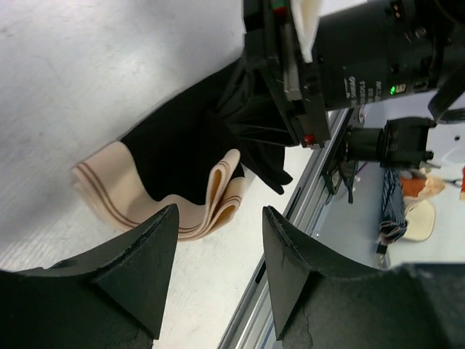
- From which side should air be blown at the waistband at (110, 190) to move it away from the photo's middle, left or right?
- Right.
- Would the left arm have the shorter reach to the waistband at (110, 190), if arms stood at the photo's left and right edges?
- Yes.
